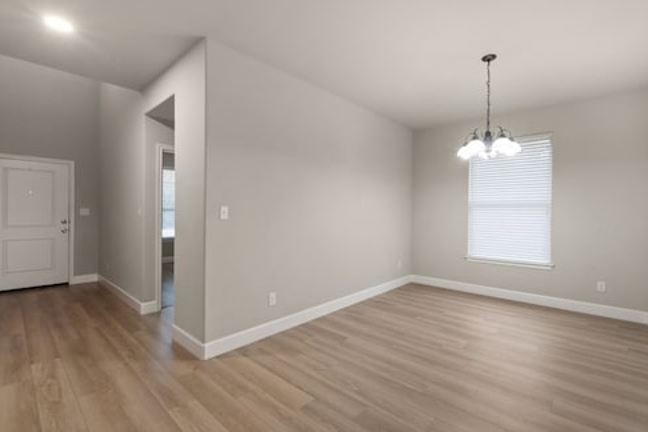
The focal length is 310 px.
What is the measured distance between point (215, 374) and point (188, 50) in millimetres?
2843

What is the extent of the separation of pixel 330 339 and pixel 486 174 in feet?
11.0

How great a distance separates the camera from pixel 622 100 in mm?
3463

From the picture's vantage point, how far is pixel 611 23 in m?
2.23

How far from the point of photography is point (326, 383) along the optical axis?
2.35 meters

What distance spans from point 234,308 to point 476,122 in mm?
4245

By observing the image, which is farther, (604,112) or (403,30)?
(604,112)

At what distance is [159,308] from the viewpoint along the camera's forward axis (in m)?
4.03

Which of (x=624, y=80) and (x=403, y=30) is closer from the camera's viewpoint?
(x=403, y=30)

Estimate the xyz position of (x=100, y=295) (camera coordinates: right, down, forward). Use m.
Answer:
(-3.23, 1.14, 4.78)

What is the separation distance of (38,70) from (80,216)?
242 centimetres

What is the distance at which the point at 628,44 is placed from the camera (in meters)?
2.51

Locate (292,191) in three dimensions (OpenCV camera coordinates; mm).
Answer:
(-326, -278, 3413)

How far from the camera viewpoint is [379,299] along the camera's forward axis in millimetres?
4422

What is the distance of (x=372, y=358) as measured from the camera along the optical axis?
2.72 meters

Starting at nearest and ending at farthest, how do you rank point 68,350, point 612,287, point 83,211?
point 68,350, point 612,287, point 83,211

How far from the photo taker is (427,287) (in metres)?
5.03

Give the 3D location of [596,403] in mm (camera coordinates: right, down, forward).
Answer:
(1827, 1245, 2020)

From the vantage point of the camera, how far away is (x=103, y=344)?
305 centimetres

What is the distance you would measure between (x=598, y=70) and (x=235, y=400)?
4.41 m

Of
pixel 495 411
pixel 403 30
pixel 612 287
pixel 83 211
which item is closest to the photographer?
pixel 495 411

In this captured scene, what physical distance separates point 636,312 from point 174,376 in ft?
15.8
